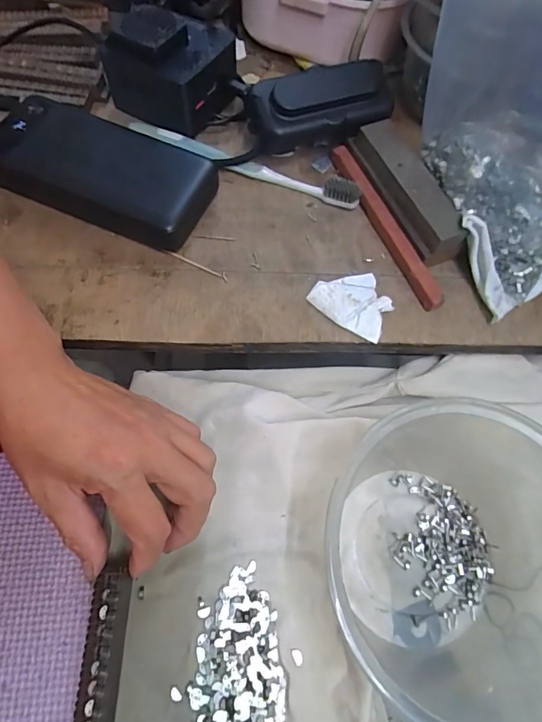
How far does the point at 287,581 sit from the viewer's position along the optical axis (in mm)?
241

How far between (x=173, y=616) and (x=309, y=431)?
0.415ft

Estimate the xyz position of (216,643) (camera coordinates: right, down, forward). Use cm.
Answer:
(-2.9, 15.1, 22.7)

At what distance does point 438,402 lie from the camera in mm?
215

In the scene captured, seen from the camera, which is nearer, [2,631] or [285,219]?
[2,631]

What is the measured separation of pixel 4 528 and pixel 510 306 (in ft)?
1.134

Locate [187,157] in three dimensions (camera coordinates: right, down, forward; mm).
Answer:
(-59, -143, 299)

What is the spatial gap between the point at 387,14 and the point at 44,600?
45.8cm

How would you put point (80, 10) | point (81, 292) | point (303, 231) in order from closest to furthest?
point (81, 292) < point (303, 231) < point (80, 10)

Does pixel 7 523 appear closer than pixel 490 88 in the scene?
Yes

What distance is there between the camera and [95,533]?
22.4cm

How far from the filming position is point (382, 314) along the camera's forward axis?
0.921 feet

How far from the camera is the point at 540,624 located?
0.246 metres

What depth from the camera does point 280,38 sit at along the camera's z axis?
14.39 inches

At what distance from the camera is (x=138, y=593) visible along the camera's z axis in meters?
0.234

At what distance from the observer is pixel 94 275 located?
0.938 feet

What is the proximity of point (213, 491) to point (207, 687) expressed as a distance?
100mm

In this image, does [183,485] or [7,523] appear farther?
[7,523]

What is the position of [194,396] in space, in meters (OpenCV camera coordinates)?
(-0.051, 0.023, 0.284)

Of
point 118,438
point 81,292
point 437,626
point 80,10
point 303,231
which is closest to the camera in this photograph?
point 118,438

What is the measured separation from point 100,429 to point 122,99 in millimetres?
275

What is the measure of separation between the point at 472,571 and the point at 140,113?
1.317 ft

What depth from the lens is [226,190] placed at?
0.323 m
